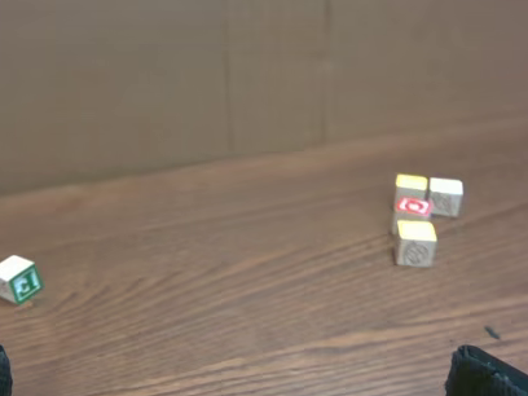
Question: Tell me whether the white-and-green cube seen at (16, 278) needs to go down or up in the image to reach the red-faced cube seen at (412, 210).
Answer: up

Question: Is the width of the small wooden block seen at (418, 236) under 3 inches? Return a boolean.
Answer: true

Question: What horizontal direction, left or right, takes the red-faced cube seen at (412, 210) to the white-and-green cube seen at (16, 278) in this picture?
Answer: left

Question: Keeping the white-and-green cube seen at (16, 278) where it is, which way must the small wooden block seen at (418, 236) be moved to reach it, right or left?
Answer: left

